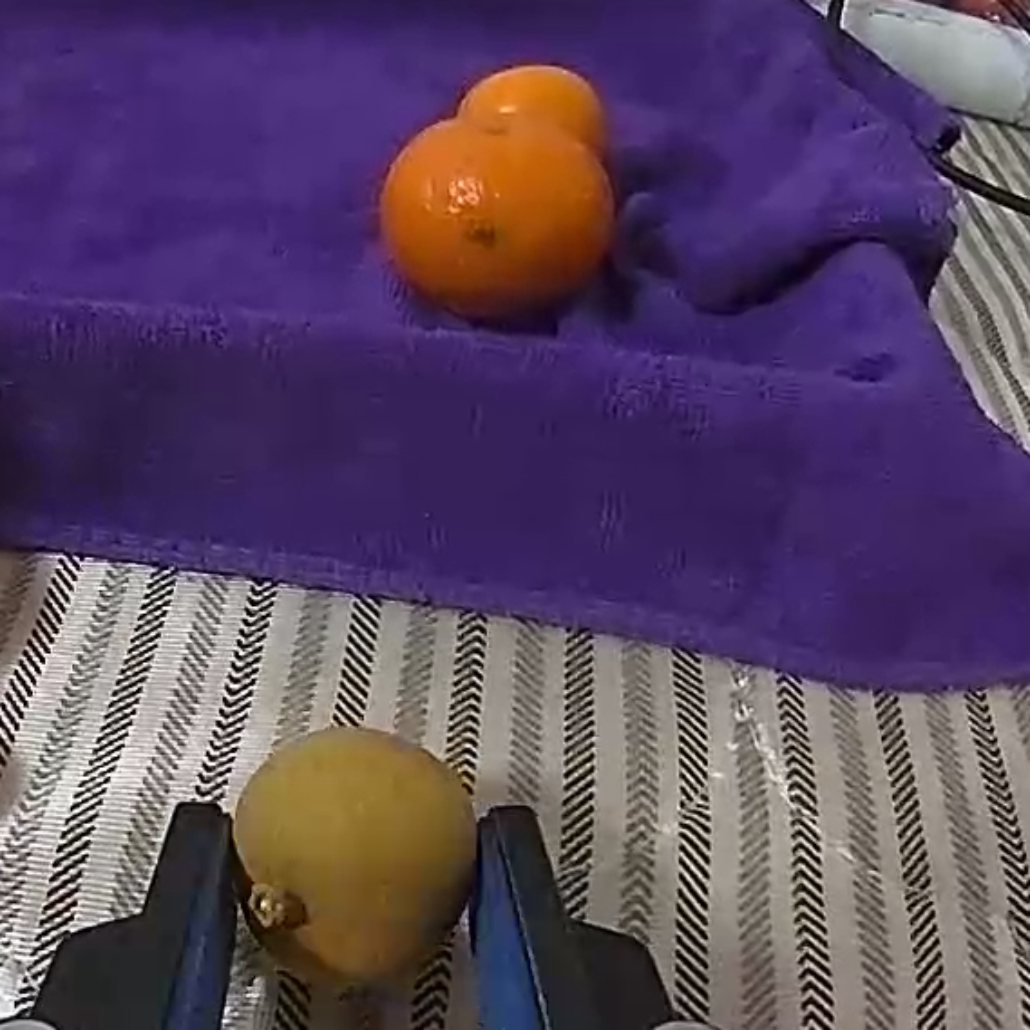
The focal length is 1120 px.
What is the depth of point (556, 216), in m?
0.18
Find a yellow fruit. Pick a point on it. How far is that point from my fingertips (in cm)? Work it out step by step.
Where the fingertips would meet: at (360, 864), depth: about 12.9 cm
Yellow fruit: at (352, 855), depth: about 10.6 cm
Ahead = object depth - fingertip depth = 10.6 - 12.9 = -2.3 cm
Right of the fingertips: about -0.1 cm
Down from the fingertips: about -0.7 cm
Distance = sqrt(ahead^2 + right^2 + down^2) = sqrt((-2.3)^2 + (-0.1)^2 + (-0.7)^2) = 2.4 cm
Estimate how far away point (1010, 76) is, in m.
0.27
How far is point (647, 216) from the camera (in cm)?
22.1
